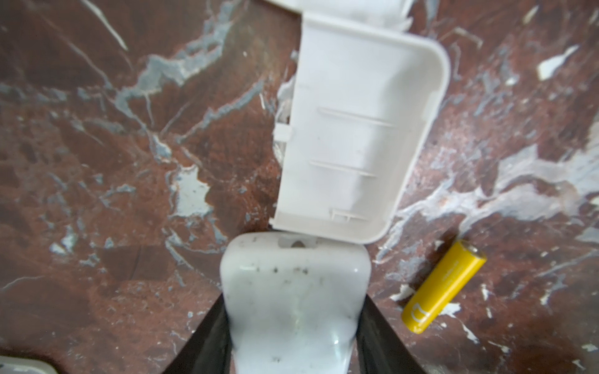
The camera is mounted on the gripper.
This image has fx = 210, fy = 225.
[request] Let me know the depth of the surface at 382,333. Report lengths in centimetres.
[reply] 7.0cm.
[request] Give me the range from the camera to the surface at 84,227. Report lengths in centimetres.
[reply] 8.8cm.
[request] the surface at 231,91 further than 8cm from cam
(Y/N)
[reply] N.
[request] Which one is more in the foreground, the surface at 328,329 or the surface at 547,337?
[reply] The surface at 328,329.
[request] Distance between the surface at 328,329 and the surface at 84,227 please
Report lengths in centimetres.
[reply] 10.7cm.
